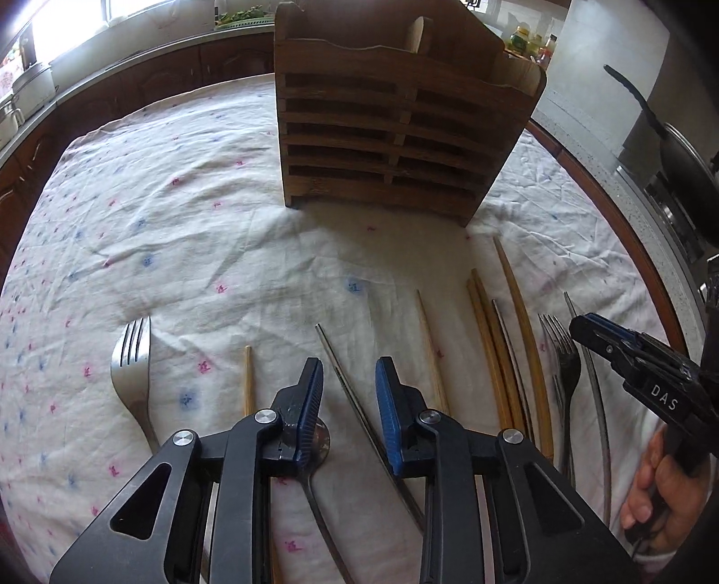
how far is pixel (495, 146) from pixel (373, 381) in real life
a) 25.2 centimetres
b) 15.7 centimetres
-> b
Between pixel (255, 200) and pixel (395, 324), what's the distance?
a) 22.8 centimetres
b) 7.4 centimetres
c) 40.0 centimetres
d) 13.0 centimetres
-> d
When you look at this picture and think about how far things are from the camera, which would you say is nearer, pixel (495, 146) or pixel (272, 215)?
a) pixel (272, 215)
b) pixel (495, 146)
-> b
What is the true 3D distance from pixel (272, 215) to pixel (346, 61)?
a) 11.1 centimetres
b) 21.2 centimetres
-> a
Depth comparison between pixel (541, 337) and pixel (346, 61): which is farther?
a) pixel (541, 337)
b) pixel (346, 61)
-> a
Hey, which is nearer the camera, pixel (255, 200) or pixel (373, 381)?
a) pixel (255, 200)
b) pixel (373, 381)
-> b
What's the depth to pixel (395, 324)?
a) 30.3 centimetres
b) 10.6 centimetres
c) 15.0 centimetres
d) 21.3 centimetres
-> c
